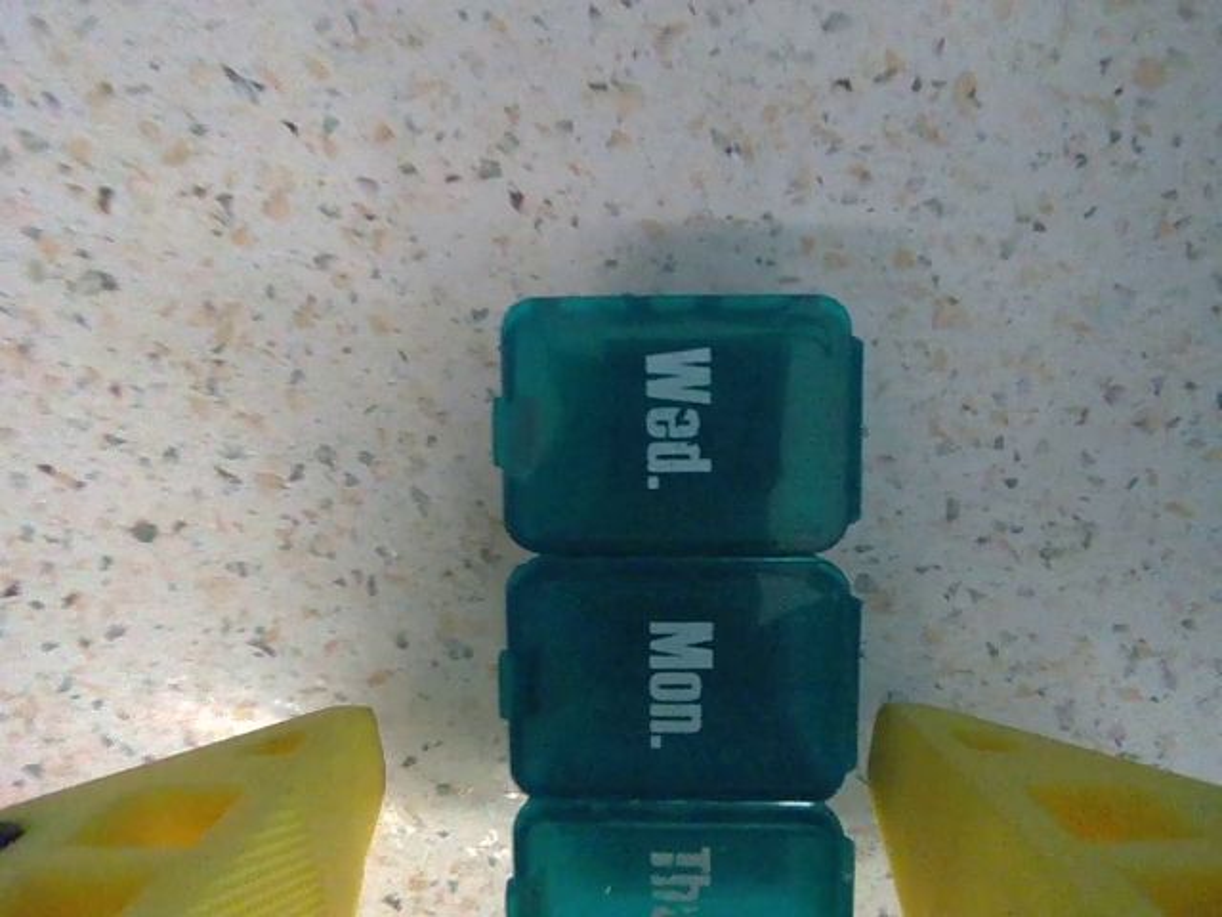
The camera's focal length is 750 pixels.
### How wide is the translucent teal rectangular pill box at pixel (x=669, y=425) where the fingers would close on it in inches?
1.1

### What length does the translucent teal rectangular pill box at pixel (x=669, y=425) have in inches?
1.6

